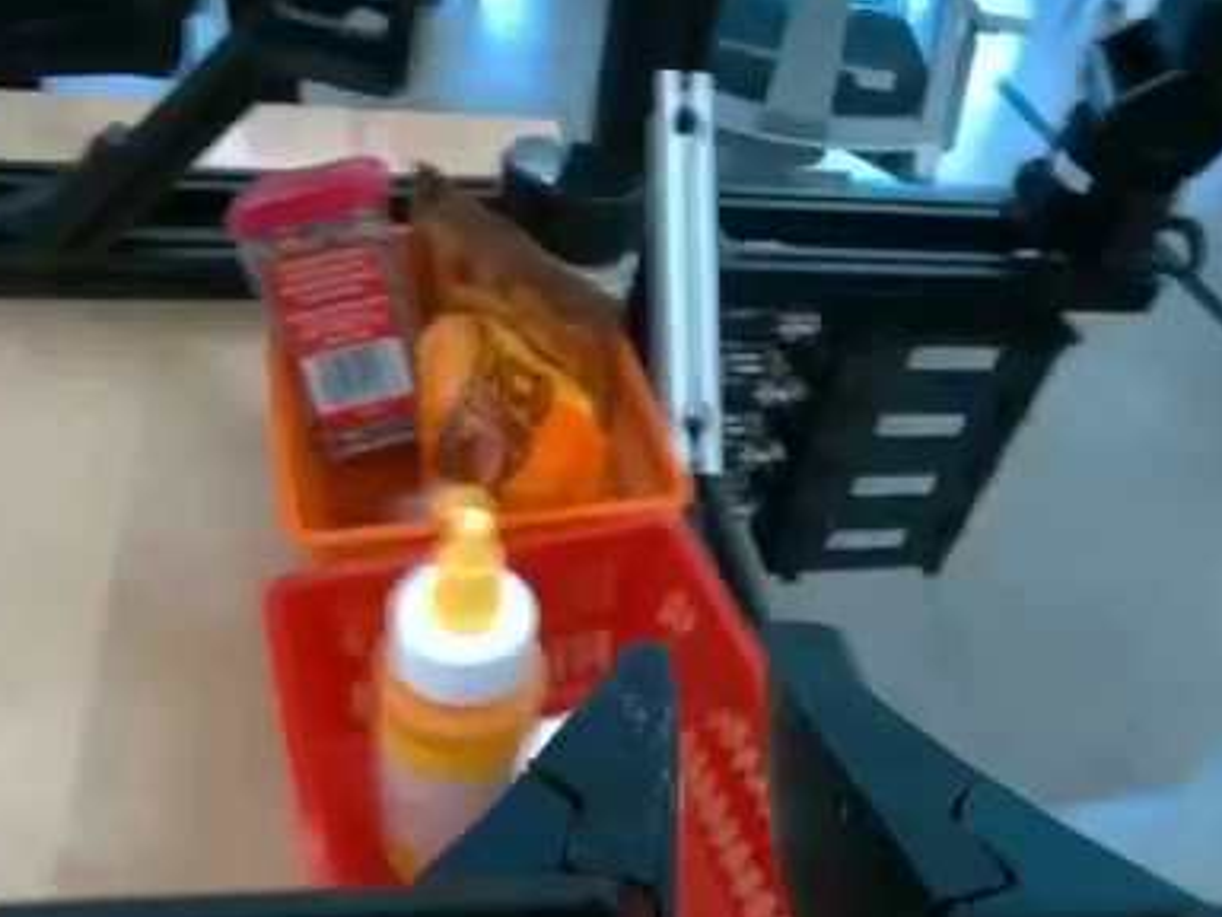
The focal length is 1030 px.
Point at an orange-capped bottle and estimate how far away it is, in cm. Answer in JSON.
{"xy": [450, 657], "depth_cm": 19.4}
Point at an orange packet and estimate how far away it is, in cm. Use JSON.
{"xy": [513, 421], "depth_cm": 28.6}
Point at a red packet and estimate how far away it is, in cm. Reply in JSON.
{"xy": [338, 319], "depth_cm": 31.1}
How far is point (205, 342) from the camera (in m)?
0.40
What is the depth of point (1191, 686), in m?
1.45
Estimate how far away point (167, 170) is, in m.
0.38
